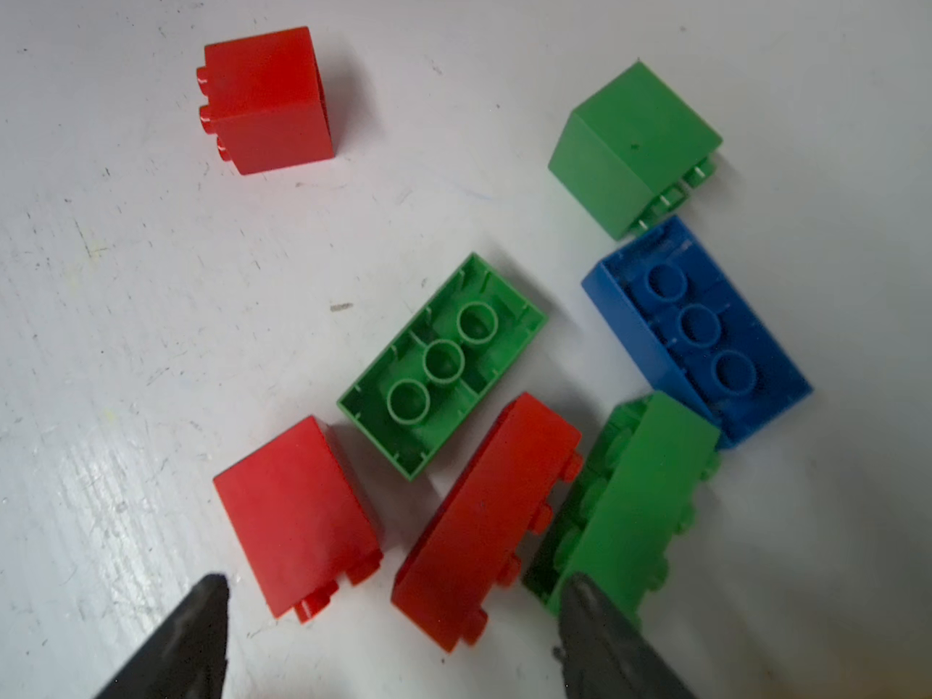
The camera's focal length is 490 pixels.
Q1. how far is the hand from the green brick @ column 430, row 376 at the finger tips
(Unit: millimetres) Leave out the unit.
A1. 67

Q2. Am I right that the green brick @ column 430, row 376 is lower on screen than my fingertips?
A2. no

